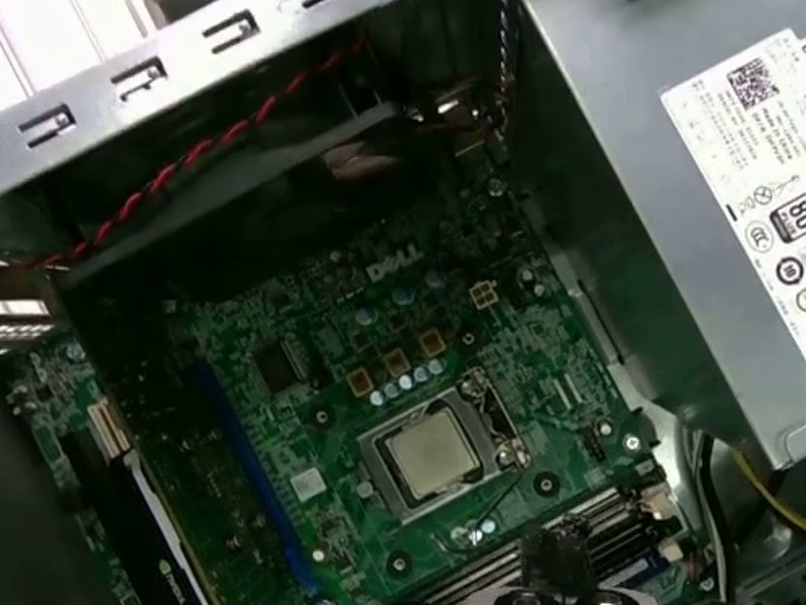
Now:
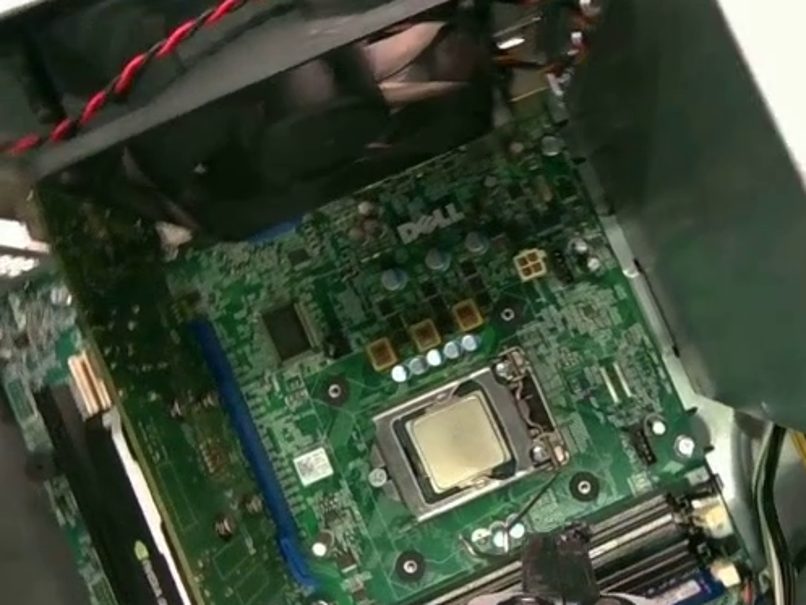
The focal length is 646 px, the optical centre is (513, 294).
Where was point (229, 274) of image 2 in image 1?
[222, 322]
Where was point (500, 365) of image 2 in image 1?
[464, 384]
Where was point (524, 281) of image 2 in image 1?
[480, 309]
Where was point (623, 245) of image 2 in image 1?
[567, 269]
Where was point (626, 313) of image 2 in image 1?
[573, 330]
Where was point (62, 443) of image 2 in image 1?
[88, 480]
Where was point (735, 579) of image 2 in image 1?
[679, 555]
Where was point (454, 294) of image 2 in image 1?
[420, 324]
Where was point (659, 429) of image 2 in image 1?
[606, 430]
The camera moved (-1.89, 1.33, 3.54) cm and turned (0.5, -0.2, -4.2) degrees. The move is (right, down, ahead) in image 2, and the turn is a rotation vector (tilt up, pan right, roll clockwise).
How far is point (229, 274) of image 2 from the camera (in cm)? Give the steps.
In image 1: (222, 322)
Lens distortion: small
Without the rotation = (222, 322) rotated by (-0.5, 0.2, 4.2) degrees = (223, 306)
Disparity in y = 306 − 274 = 32 px
Pixels from centre = 306 − 294 = 12 px
Depth = (focal length × move down − pixels from centre × move ahead) ÷ disparity = (646 × 1.33 − 12 × 3.54) ÷ 32 = (859.18 − 42.48) ÷ 32 = 816.7 ÷ 32 = 25.5 cm
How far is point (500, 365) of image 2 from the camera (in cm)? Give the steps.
In image 1: (464, 384)
Lens distortion: small
Without the rotation = (464, 384) rotated by (-0.5, 0.2, 4.2) degrees = (460, 386)
Disparity in x = 460 − 500 = -40 px
Pixels from centre = 460 − 513 = -53 px
Depth = (focal length × move right − pixels from centre × move ahead) ÷ disparity = (646 × (-1.89) − (-53) × 3.54) ÷ (-40) = (-1220.94 − (-187.62)) ÷ (-40) = -1033.32 ÷ (-40) = 25.8 cm
